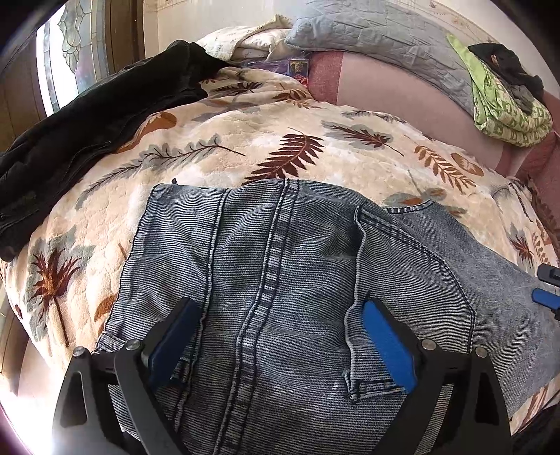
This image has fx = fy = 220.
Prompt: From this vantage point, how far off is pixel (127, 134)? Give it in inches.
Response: Estimated at 10.4 inches.

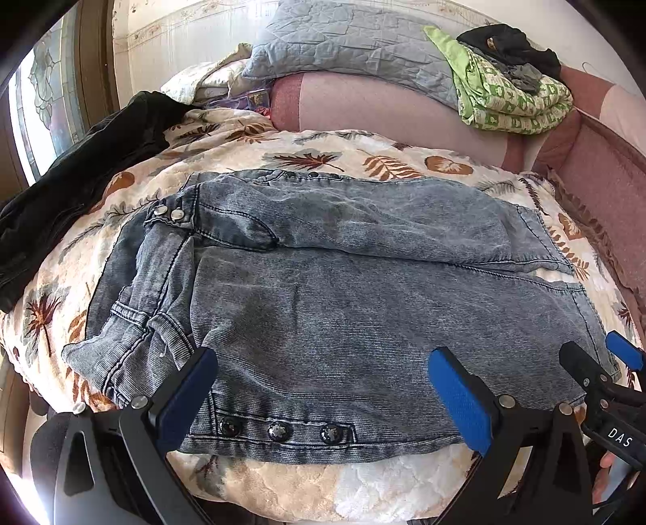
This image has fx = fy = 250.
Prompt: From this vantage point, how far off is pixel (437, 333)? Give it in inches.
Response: Estimated at 7.1 inches.

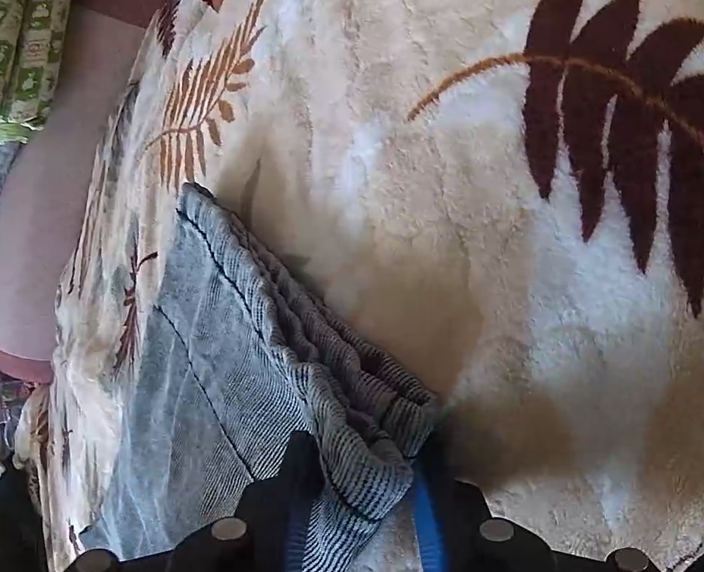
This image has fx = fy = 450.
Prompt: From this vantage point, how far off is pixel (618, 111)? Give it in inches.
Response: Estimated at 3.3 inches.

